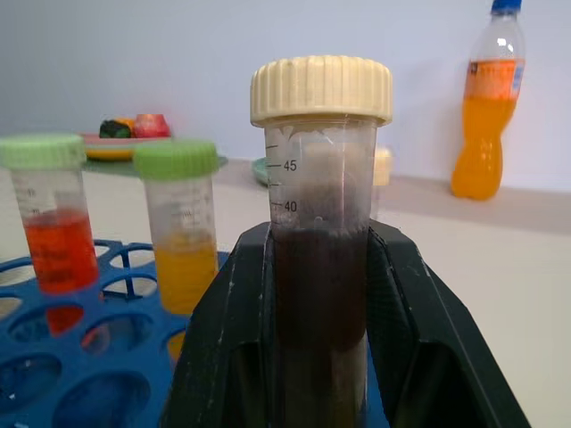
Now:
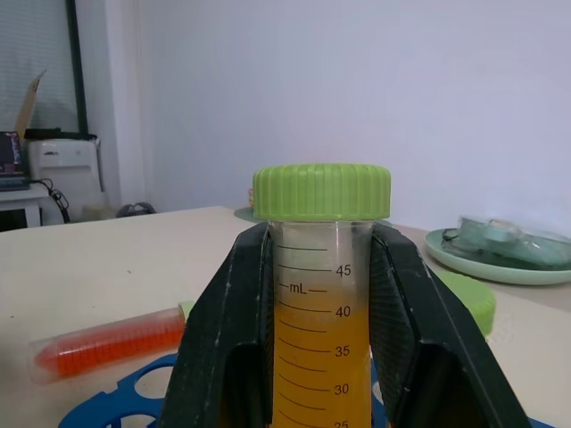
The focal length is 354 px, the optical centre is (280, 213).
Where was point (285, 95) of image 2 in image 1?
[104, 30]
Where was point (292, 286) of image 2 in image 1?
moved
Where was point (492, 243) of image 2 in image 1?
hidden
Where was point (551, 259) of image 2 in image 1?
hidden
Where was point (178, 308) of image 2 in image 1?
out of view
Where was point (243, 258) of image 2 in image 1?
on the gripper
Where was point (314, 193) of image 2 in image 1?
moved
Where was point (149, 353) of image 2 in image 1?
out of view
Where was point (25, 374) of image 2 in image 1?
out of view
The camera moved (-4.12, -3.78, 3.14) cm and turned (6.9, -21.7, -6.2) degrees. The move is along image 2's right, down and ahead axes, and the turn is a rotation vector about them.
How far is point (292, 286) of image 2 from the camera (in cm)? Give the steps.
Match in image 1: it moved, so can't triangulate
Estimated depth ≈ 8.6 cm
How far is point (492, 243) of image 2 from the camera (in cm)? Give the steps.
Match in image 1: hidden, so can't triangulate
Estimated depth ≈ 40.7 cm
